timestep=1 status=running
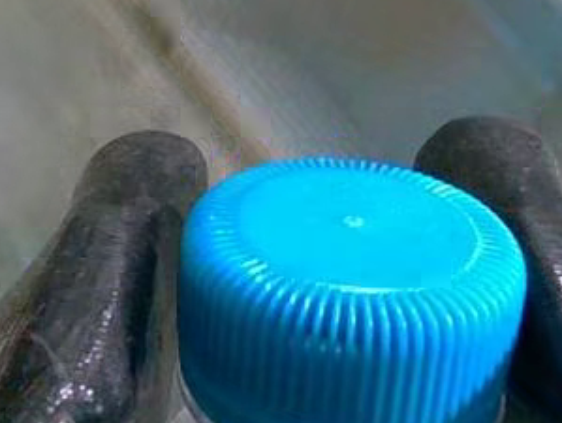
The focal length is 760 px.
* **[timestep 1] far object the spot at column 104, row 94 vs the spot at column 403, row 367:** spot at column 104, row 94
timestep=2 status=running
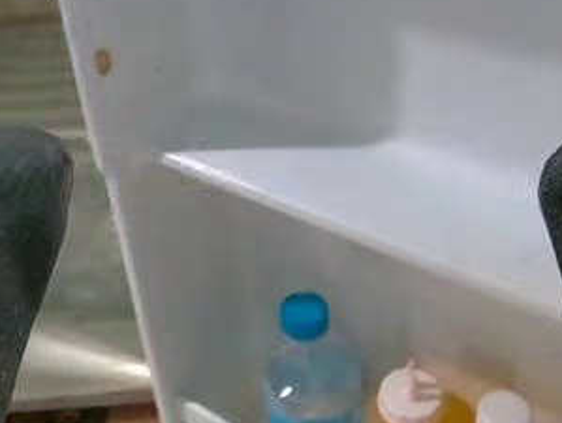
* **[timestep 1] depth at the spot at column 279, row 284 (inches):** 2.5
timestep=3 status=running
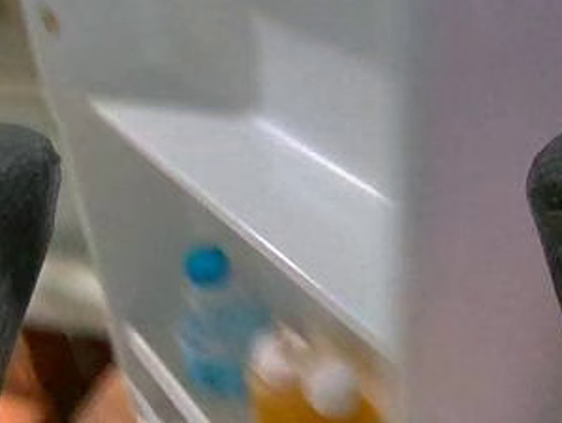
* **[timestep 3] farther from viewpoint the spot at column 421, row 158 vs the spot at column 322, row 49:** spot at column 322, row 49
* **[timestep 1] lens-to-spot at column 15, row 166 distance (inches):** 16.3
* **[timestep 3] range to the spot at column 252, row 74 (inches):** 17.8
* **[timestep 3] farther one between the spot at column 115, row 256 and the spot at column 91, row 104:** spot at column 115, row 256
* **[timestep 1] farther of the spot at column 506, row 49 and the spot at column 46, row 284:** spot at column 506, row 49
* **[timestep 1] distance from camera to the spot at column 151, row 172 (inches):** 3.2
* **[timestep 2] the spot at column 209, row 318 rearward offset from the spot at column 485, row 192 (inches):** 6.0
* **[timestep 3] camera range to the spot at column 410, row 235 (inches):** 9.4
